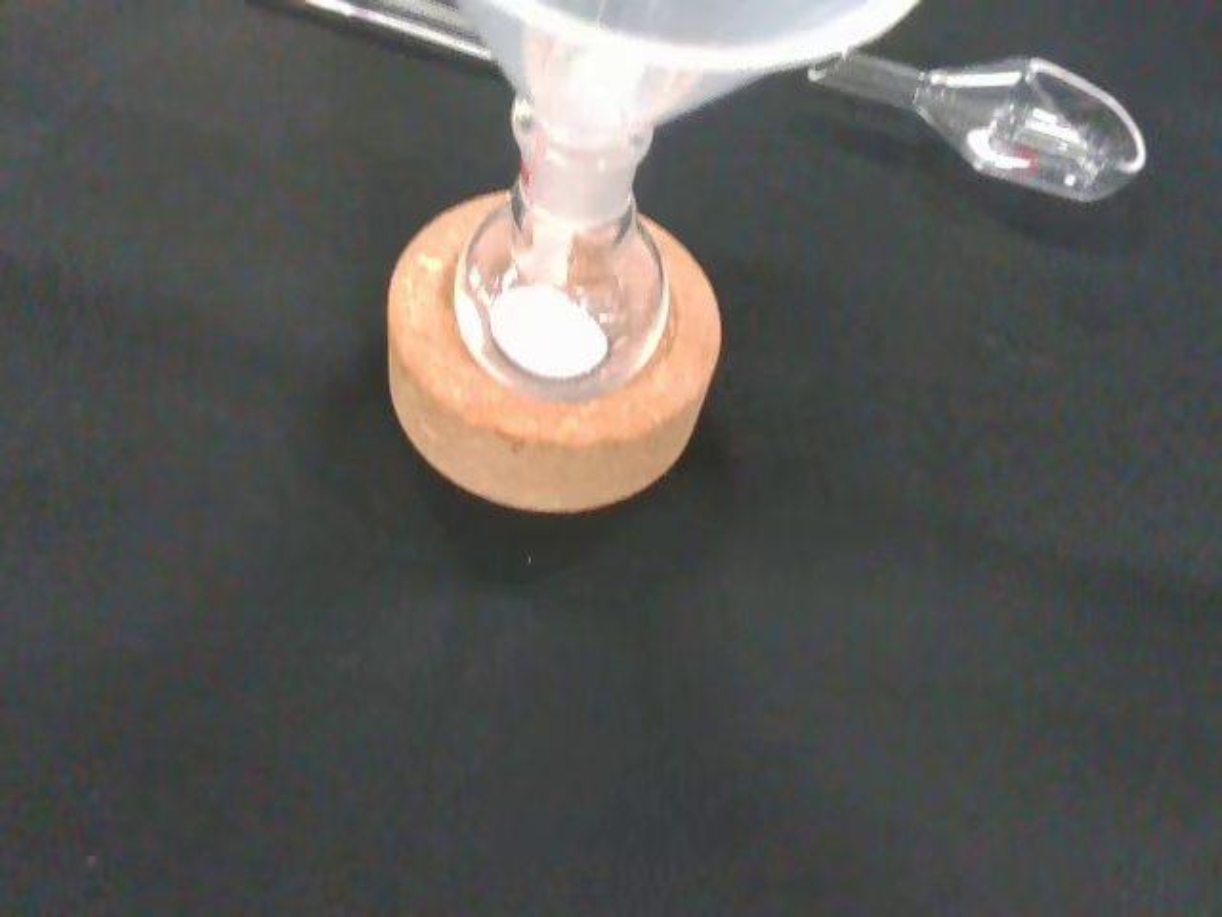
From the image, the width of the little white powder is estimated at 1 inch.
